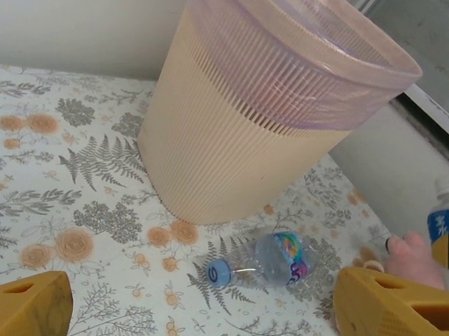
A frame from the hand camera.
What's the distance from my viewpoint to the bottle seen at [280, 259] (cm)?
45.5 cm
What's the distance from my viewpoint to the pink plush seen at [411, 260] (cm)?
54.7 cm
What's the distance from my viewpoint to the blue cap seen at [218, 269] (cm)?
41.3 cm
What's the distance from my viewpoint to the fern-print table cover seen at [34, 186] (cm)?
41.9 cm
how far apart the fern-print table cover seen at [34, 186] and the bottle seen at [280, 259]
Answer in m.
0.325 m
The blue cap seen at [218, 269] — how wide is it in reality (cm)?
2.9 cm
